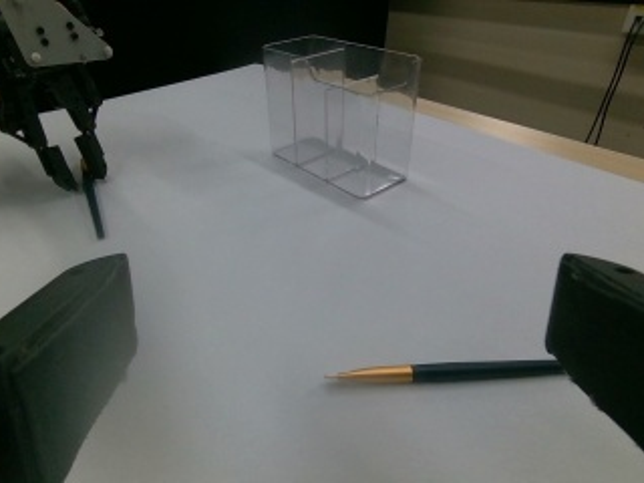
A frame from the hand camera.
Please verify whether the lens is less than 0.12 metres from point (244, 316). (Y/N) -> N.
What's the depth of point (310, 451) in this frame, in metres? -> ~0.184 metres.
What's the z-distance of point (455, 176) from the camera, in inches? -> ~15.2 inches.
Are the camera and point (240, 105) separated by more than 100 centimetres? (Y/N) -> N.
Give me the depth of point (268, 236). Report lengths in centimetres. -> ~31.4 centimetres.
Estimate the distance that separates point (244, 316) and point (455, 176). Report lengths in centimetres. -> ~23.2 centimetres.
